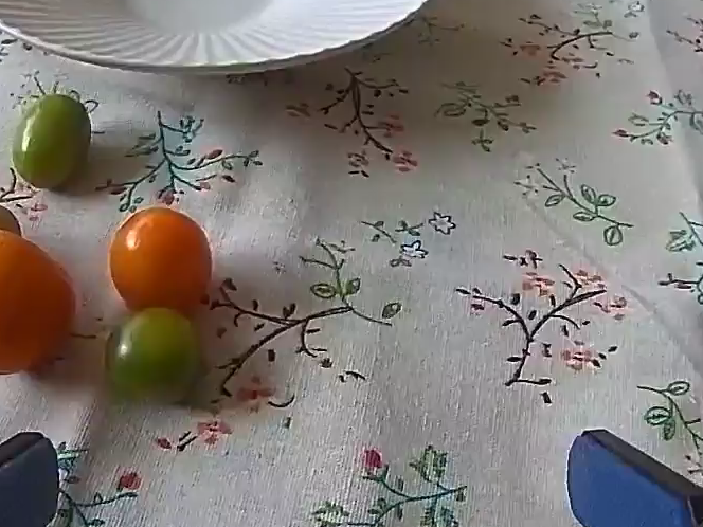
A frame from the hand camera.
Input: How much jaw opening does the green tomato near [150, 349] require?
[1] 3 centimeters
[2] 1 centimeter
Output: [1] 3 centimeters
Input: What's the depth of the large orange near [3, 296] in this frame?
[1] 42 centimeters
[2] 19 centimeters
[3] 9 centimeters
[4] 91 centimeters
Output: [2] 19 centimeters
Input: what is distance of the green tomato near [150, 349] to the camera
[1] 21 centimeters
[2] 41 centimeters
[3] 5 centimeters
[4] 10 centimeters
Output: [1] 21 centimeters
